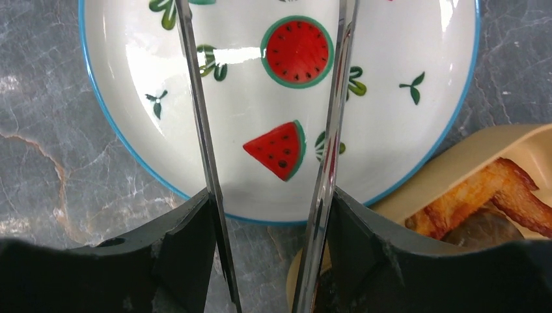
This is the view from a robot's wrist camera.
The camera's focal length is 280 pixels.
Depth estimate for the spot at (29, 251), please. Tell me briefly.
Roughly 3.7 cm from the viewpoint.

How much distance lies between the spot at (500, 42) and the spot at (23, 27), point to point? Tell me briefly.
28.1 cm or so.

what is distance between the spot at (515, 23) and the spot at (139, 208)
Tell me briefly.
About 25.8 cm, straight-line.

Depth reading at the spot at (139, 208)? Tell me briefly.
17.0 cm or so.

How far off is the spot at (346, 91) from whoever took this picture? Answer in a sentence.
I'd estimate 16.3 cm.

